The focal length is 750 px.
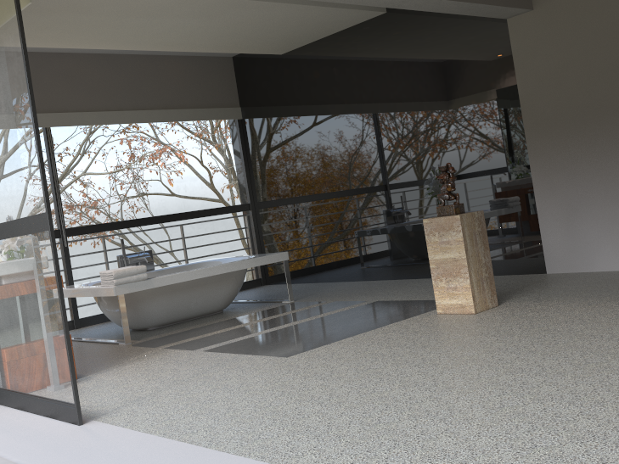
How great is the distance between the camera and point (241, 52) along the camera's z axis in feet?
27.9

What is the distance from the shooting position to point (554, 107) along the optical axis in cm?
654

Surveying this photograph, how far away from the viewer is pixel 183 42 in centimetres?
765

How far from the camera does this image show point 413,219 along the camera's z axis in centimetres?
785

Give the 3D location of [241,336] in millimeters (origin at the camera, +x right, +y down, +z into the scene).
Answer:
(-527, 807, 5847)

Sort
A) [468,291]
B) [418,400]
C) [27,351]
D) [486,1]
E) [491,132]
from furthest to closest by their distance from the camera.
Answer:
[491,132] → [486,1] → [468,291] → [418,400] → [27,351]

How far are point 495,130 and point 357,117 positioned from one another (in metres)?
1.75

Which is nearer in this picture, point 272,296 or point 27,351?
point 27,351

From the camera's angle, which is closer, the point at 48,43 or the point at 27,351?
the point at 27,351

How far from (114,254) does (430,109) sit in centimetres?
459

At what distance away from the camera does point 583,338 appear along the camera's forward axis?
4.05 m

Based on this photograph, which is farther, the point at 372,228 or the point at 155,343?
the point at 372,228

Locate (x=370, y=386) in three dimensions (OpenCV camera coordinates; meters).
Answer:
(0.30, 0.75, 3.70)

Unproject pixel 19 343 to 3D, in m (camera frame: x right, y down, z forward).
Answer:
(-1.15, 0.44, 2.98)

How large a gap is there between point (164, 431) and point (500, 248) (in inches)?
177

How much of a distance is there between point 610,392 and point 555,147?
391 cm

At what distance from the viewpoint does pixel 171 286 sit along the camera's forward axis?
6.87 metres

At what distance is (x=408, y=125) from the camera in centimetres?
772

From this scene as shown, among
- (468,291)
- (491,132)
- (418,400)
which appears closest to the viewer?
(418,400)

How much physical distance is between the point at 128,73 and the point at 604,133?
5219mm

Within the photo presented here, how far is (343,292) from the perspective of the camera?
25.4ft

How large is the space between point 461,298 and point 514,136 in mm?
2175

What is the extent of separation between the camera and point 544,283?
20.5 ft
